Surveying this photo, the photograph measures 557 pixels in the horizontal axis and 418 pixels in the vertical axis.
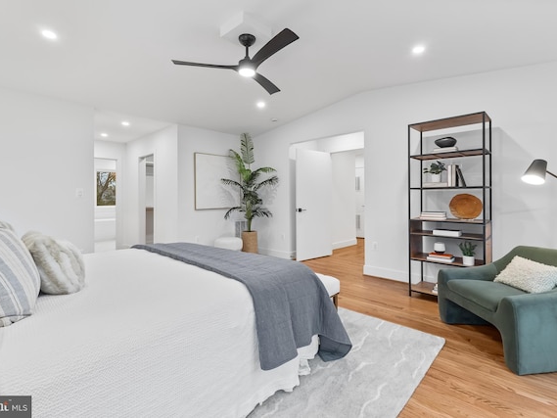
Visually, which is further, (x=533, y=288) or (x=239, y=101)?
(x=239, y=101)

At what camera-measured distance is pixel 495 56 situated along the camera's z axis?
2881 millimetres

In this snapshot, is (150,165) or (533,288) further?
(150,165)

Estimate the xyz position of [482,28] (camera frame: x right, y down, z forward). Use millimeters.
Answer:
(1735, -1535, 2455)

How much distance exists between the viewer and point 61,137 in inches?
149

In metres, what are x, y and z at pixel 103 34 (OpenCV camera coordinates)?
(-1.54, -1.53, 2.51)

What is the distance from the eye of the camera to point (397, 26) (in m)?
2.51

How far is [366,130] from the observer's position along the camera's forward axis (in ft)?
13.8

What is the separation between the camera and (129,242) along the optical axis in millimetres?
6451

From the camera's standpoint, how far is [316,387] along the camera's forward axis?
67.6 inches

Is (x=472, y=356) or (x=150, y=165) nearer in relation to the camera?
(x=472, y=356)

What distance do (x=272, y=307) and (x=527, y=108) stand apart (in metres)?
3.45

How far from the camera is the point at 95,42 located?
2611 mm

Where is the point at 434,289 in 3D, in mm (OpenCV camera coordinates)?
(1754, 906, 3244)

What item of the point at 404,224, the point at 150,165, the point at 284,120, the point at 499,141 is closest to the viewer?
the point at 499,141

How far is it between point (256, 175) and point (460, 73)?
362cm

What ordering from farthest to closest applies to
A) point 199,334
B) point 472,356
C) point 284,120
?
point 284,120, point 472,356, point 199,334

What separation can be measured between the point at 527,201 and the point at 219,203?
14.9 feet

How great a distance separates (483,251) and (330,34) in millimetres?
2684

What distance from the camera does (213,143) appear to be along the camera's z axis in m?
5.52

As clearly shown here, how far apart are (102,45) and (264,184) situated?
11.5 feet

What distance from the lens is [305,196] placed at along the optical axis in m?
5.32

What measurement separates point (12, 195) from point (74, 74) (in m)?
1.63
